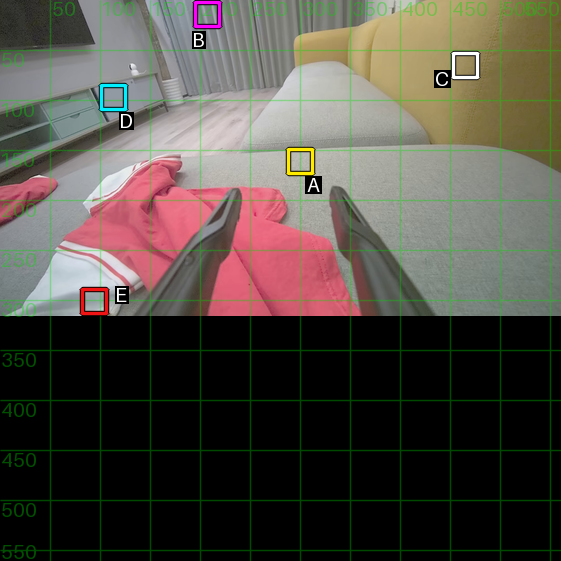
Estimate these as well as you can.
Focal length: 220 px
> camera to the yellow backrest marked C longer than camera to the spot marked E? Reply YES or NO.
YES.
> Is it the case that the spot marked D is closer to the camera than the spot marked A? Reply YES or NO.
NO.
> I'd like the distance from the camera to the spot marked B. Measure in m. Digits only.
3.5
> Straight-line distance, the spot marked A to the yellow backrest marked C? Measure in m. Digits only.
0.4
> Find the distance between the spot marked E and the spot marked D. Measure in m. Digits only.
2.6
